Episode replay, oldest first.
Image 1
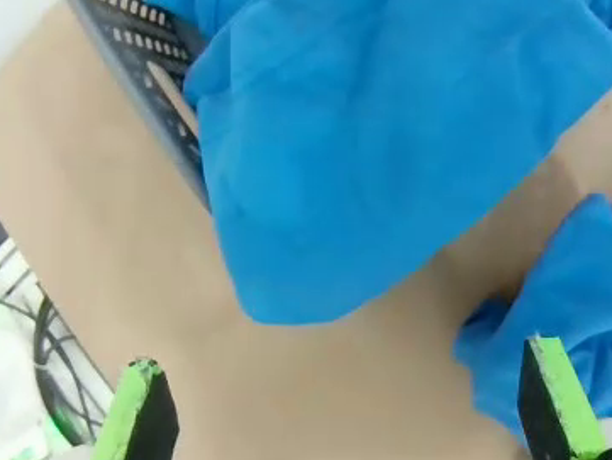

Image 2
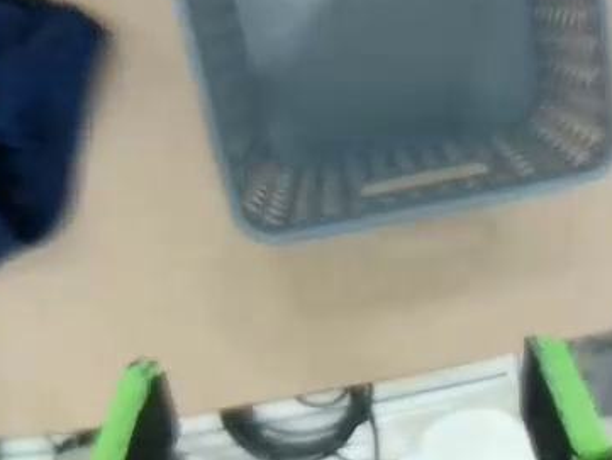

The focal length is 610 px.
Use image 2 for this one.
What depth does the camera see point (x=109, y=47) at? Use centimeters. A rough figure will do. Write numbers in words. forty-three centimetres
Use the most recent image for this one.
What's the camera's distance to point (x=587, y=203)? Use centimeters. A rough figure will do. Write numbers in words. forty-six centimetres
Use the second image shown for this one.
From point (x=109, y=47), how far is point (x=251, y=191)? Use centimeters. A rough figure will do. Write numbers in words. seventeen centimetres
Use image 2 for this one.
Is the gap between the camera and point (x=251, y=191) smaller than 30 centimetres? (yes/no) no
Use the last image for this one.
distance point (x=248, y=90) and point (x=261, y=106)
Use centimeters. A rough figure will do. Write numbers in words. three centimetres
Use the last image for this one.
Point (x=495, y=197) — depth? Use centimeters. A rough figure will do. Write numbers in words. thirty-three centimetres
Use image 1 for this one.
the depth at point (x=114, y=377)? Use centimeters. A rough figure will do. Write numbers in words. forty-six centimetres
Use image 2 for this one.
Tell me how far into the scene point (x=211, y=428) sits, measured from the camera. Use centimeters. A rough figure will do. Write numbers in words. seventy-three centimetres
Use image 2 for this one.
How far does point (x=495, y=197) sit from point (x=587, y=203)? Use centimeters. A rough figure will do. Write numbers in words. seventeen centimetres
